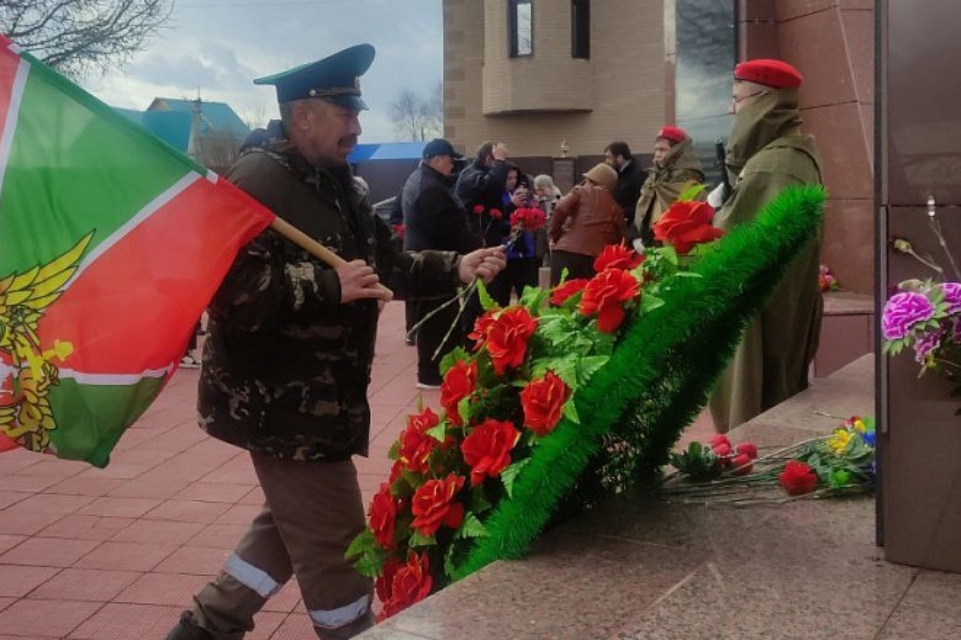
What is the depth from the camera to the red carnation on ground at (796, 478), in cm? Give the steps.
Opposite edges: (778, 478), (818, 478)
True span across the line of sight ≈ 11.0 cm
Apparent span = 818 − 778 = 40 px
Focal length ≈ 1090 px
Distance = focal length × true span / apparent span = 1090 × 11.0 / 40 = 299.8 cm
